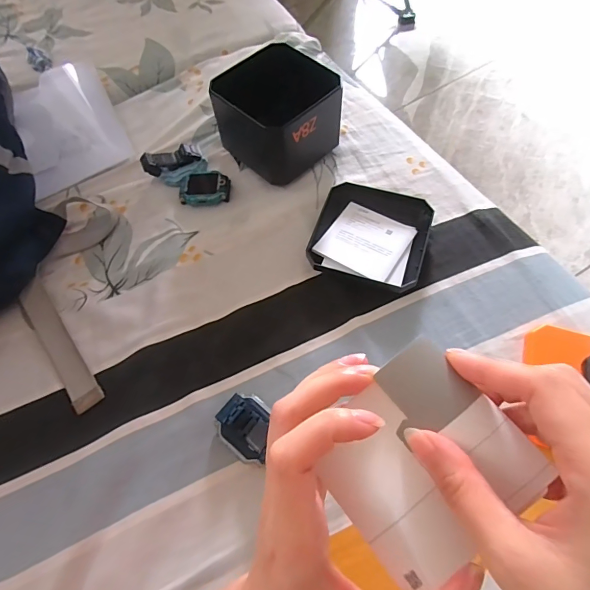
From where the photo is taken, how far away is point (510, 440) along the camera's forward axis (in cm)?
17.2

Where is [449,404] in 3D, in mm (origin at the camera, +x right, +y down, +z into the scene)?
(69, 49, 180)

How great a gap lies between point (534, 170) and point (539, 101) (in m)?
0.256

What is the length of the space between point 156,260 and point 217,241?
0.064 metres

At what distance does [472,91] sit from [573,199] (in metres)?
0.385

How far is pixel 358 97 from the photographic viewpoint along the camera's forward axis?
518 mm

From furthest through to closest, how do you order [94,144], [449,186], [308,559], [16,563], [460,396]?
[94,144] > [449,186] > [16,563] > [460,396] > [308,559]

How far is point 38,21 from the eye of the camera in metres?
0.640

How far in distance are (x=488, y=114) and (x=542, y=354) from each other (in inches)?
37.35

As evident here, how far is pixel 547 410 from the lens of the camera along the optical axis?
5.78 inches

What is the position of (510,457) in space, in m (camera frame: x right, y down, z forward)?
(0.092, 0.069, 0.170)

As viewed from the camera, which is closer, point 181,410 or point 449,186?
point 181,410

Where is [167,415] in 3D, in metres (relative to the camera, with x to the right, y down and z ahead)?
(-0.107, 0.101, 0.336)

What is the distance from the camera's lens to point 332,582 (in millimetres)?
158

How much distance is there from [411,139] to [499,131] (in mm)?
702

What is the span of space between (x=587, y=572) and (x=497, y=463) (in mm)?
48

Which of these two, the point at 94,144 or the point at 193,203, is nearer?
the point at 193,203

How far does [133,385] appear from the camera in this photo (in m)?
0.350

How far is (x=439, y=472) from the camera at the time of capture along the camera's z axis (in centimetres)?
16.5

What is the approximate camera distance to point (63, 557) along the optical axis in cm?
29.7

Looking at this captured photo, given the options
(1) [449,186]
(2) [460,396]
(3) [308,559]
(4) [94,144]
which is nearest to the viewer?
(3) [308,559]

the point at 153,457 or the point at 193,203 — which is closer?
the point at 153,457

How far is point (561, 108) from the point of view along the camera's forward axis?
1036 mm
